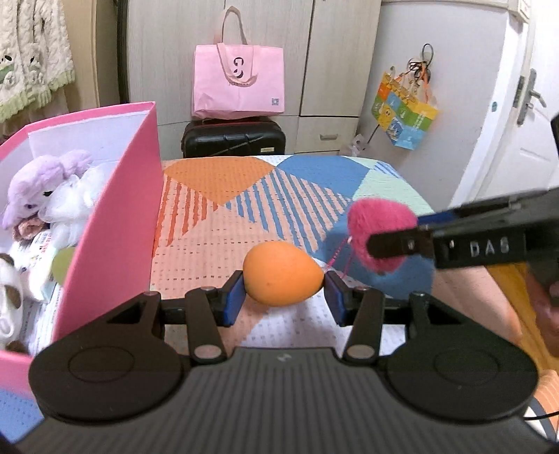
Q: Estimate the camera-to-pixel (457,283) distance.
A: 23.2 centimeters or so.
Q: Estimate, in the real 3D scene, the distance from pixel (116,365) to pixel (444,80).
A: 104.2 centimeters
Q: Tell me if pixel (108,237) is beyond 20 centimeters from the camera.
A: No.
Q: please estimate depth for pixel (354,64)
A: Depth: 102.5 centimeters.
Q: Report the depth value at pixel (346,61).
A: Somewhere near 100.5 centimeters.
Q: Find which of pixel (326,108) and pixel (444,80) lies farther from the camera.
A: Pixel (326,108), it's more distant.
